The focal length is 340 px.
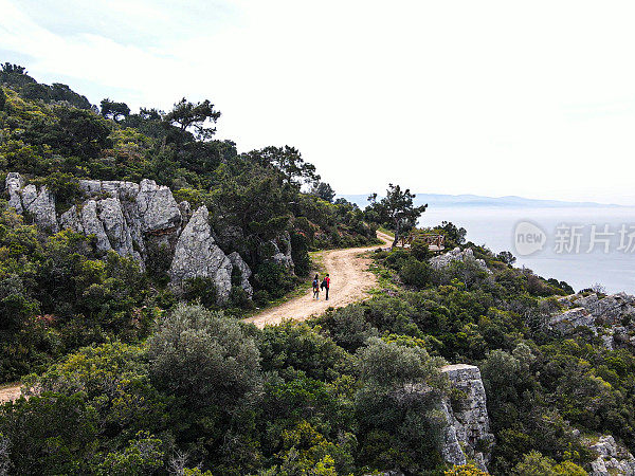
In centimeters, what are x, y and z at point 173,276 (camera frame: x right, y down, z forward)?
(-899, 241, 2177)

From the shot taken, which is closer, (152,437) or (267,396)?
(152,437)

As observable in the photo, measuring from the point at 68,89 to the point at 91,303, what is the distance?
73121mm

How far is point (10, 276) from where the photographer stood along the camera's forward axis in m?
15.1

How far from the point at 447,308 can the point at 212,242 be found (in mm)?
16246

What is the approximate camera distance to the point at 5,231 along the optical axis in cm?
1732

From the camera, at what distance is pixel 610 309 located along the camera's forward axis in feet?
101

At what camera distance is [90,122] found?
30.0 metres

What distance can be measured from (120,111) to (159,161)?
51.6 m

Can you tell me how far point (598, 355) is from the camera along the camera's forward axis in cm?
2325

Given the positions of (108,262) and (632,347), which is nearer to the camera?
(108,262)

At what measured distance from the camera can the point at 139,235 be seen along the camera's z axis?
903 inches

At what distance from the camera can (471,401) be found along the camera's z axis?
1544cm

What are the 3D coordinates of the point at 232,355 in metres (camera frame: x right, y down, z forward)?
(-3.03, 4.21, 12.39)

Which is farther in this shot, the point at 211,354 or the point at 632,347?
the point at 632,347

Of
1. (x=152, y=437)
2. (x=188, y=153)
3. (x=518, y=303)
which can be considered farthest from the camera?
(x=188, y=153)

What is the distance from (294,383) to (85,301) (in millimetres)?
11308

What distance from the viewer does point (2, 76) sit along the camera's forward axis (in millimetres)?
62508

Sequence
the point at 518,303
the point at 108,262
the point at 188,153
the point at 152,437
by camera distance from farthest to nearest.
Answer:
1. the point at 188,153
2. the point at 518,303
3. the point at 108,262
4. the point at 152,437

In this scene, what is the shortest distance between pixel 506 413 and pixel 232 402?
535 inches

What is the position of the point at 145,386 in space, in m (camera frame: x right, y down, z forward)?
(-5.34, 4.63, 10.88)

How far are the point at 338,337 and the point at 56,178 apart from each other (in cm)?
2044

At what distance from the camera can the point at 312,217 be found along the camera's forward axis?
41.9 meters
